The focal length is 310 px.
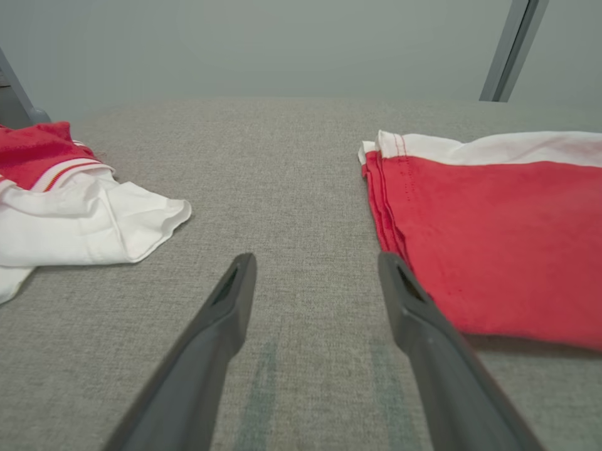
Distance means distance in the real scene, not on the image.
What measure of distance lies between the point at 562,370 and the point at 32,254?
0.267 meters

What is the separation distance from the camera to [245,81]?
62.9 cm

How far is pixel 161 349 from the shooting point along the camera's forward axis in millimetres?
139

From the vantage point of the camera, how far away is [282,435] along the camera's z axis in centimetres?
11.2

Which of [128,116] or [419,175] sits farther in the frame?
[128,116]

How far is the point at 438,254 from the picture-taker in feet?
0.530

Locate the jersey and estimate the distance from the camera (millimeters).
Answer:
[50, 213], 184 millimeters

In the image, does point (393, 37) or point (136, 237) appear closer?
point (136, 237)

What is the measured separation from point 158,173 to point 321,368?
0.621 ft

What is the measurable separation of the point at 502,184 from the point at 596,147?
2.94 inches

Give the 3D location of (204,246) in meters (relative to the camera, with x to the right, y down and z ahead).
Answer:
(-0.055, 0.012, 0.180)

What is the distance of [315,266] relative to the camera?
16.3 centimetres

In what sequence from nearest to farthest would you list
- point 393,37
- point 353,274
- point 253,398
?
point 253,398 < point 353,274 < point 393,37

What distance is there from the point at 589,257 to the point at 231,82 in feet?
2.107

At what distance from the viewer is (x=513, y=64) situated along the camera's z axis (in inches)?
22.48

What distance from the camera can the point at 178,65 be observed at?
619 millimetres

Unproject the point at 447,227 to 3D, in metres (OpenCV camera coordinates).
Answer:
(0.087, 0.001, 0.175)

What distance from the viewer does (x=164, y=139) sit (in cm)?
28.6
